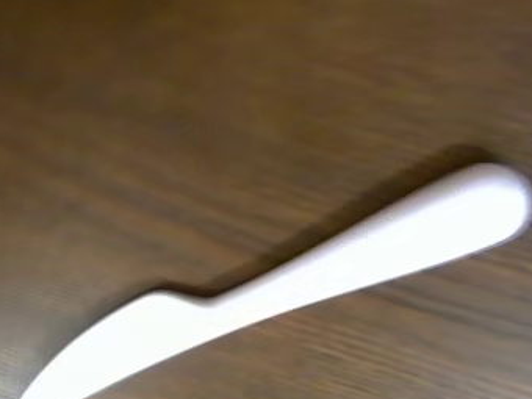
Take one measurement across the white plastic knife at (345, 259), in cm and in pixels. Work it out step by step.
Real size: about 17.0 cm
Opposite edges: (31, 383), (529, 187)
Size in the image = sqrt((529 - 31)^2 + (383 - 187)^2) = 535 px
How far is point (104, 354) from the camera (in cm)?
17.6
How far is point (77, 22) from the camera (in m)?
0.15
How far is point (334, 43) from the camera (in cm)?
14.0
